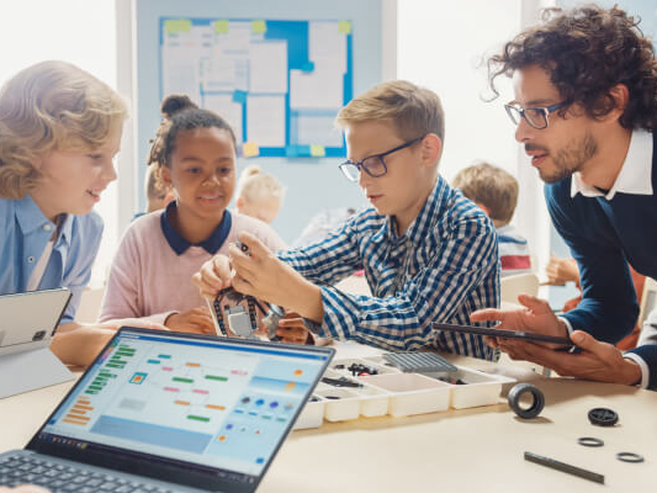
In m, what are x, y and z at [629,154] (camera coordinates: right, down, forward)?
(0.67, -0.21, 1.55)

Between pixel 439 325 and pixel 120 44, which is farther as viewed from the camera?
pixel 120 44

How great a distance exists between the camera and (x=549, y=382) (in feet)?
4.07

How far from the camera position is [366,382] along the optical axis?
1116 millimetres

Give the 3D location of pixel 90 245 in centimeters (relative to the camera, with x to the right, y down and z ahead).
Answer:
(-61, 0, 178)

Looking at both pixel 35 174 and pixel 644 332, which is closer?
pixel 35 174

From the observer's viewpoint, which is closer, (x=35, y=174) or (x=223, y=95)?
(x=35, y=174)

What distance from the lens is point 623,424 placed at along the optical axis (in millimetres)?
1026

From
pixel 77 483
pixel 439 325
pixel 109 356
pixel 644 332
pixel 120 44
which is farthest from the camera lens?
pixel 120 44

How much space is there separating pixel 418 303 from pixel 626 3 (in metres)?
3.58

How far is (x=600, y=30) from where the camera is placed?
1.68 metres

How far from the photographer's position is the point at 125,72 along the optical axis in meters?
4.18

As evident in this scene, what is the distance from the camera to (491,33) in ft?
14.5

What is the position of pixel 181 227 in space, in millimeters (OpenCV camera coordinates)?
(-437, -57, 2065)

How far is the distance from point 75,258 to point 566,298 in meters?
3.39

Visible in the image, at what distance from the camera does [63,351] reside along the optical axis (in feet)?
4.40

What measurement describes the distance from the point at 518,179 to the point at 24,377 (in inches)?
145

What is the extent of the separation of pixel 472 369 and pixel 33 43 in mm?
3652

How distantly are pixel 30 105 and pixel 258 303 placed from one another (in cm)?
68

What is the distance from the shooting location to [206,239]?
6.74 feet

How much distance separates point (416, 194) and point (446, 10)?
2985mm

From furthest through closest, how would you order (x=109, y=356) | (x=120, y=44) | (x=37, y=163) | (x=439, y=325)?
(x=120, y=44), (x=37, y=163), (x=439, y=325), (x=109, y=356)

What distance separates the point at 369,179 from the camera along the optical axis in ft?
5.81
